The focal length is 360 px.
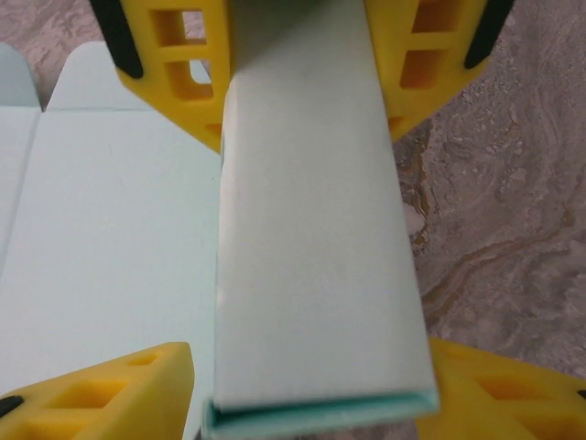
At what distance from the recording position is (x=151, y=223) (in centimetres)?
17.6

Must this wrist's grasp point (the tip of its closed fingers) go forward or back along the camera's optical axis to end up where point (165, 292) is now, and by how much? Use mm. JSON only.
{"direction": "forward", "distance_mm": 71}

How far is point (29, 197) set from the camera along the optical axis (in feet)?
0.579

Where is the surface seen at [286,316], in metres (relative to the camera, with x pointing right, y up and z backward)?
(-0.001, -0.017, -0.063)

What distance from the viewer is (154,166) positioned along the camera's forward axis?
188 millimetres

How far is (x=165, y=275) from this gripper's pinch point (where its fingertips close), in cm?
9.7

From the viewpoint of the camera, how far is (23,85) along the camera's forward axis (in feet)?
0.643

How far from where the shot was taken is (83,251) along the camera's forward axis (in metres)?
0.169

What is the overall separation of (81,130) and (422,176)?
188 millimetres

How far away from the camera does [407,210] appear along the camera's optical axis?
0.188 metres

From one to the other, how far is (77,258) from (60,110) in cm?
8.8

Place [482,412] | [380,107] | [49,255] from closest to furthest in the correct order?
[482,412], [380,107], [49,255]

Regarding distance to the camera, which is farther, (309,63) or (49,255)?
(49,255)

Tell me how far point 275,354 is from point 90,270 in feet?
0.457

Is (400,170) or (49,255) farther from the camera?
(400,170)

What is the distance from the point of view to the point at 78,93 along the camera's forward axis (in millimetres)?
201

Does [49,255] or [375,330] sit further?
[49,255]

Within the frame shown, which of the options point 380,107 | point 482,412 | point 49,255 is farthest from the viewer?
point 49,255

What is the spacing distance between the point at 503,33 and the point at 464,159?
11.3cm

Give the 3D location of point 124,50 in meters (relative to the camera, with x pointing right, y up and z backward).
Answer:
(-0.036, 0.036, -0.076)

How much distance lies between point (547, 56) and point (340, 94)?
0.778ft

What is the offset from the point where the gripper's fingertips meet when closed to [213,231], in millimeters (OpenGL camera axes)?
(-41, 30, -84)

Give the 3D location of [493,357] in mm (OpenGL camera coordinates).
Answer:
(43, -30, -77)

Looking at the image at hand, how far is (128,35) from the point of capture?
2.89 inches

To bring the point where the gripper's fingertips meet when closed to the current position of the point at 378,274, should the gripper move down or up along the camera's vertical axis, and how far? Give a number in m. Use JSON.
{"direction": "up", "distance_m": 0.025}

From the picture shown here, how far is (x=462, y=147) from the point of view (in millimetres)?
206

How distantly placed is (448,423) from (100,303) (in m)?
0.149
